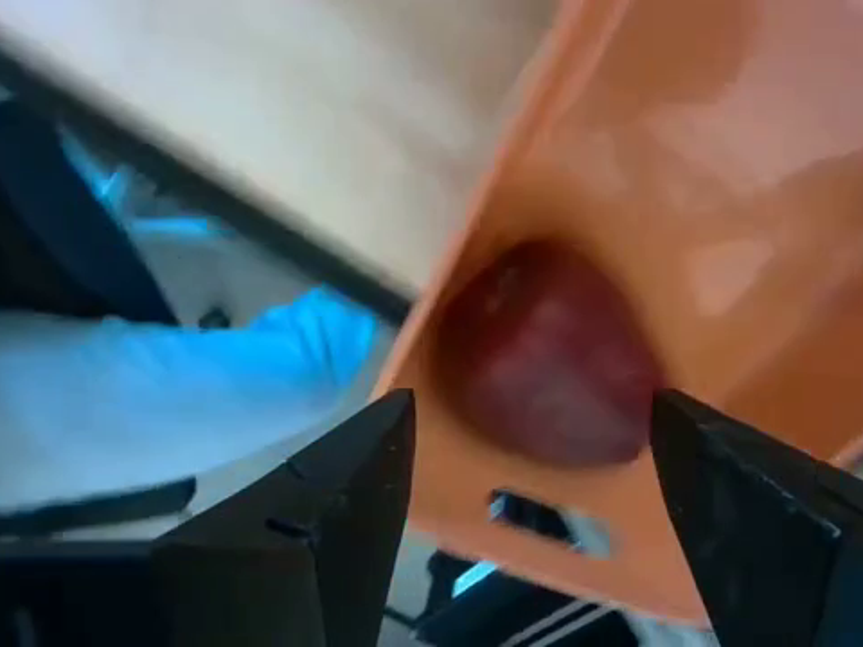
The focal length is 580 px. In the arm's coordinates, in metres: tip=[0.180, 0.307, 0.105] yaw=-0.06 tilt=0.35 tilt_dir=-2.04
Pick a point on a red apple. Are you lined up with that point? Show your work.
Red apple: pixel (551, 356)
Going straight down, the gripper lands at: (570, 185)
Gap right in the picture ≈ 0.000 m
Gap up in the picture ≈ -0.029 m
Picture right, in the arm's axes = (cos(yaw), sin(yaw)) = (cos(-0.06), sin(-0.06)) = (0.998, -0.060)
Picture up, in the arm's axes = (-sin(yaw), cos(yaw)) = (0.060, 0.998)
Move = gap right · picture right + gap up · picture up = 0.000 · (0.998, -0.060) + (-0.029) · (0.060, 0.998) = (-0.002, -0.029) m
New position = tip + move = (0.180, 0.307) + (-0.002, -0.029) = (0.178, 0.278) m
Length of the move = √((-0.002)² + (-0.029)²) = 0.029 m
Lined up (within 0.02 m)? 0.029 ≥ 0.02, so no
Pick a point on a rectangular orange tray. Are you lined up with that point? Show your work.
Rectangular orange tray: pixel (765, 198)
Going straight down, the gripper lands at: (570, 185)
Gap right in the picture ≈ 0.061 m
Gap up in the picture ≈ -0.001 m
Picture right, in the arm's axes = (cos(yaw), sin(yaw)) = (cos(-0.06), sin(-0.06)) = (0.998, -0.060)
Picture up, in the arm's axes = (-sin(yaw), cos(yaw)) = (0.060, 0.998)
Move = gap right · picture right + gap up · picture up = 0.061 · (0.998, -0.060) + (-0.001) · (0.060, 0.998) = (0.061, -0.005) m
New position = tip + move = (0.180, 0.307) + (0.061, -0.005) = (0.241, 0.302) m
Length of the move = √(0.061² + (-0.005)²) = 0.061 m
Lined up (within 0.02 m)? 0.061 ≥ 0.02, so no
